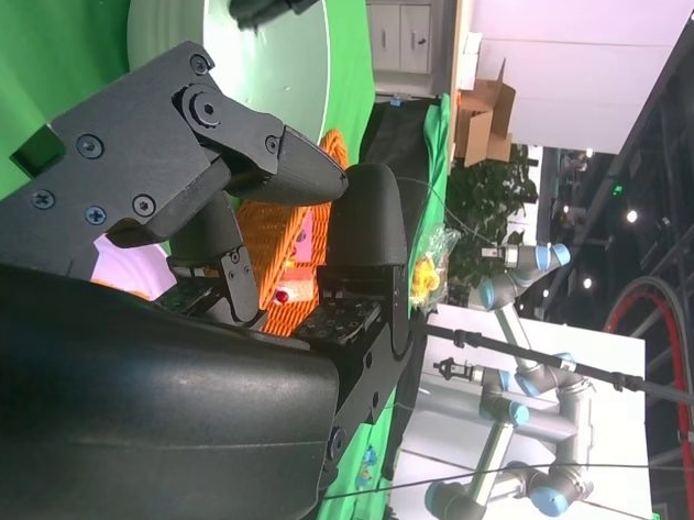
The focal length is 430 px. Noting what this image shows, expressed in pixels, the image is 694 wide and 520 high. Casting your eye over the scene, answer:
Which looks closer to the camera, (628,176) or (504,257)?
(504,257)

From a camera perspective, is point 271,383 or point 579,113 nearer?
point 271,383

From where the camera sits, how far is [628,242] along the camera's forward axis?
15.575 feet

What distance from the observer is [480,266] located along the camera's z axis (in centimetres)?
144.1

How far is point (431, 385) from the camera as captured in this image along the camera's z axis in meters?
1.720

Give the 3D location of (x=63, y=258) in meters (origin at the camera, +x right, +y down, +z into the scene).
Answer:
(-0.053, 0.000, 0.079)

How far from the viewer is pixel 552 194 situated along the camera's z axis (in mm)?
5353

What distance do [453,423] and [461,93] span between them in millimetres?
1903

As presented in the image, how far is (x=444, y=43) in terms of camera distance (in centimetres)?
235.1

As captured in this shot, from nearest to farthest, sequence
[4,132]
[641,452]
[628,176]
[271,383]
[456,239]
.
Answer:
[271,383], [4,132], [456,239], [641,452], [628,176]

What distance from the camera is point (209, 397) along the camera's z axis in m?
0.077

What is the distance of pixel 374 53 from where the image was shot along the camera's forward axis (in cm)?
251.1

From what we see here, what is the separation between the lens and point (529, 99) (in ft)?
9.009

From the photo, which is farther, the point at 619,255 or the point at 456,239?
the point at 619,255

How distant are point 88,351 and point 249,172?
0.066 m

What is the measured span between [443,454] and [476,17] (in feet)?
7.743

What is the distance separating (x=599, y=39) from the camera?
2.361m

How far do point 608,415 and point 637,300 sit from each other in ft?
11.440

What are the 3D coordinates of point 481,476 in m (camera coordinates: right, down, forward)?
(0.414, 0.669, 1.301)

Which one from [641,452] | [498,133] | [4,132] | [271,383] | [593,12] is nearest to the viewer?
[271,383]

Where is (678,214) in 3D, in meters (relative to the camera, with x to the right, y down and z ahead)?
(3.103, -0.423, 3.922)

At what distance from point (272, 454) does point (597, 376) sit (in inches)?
40.23
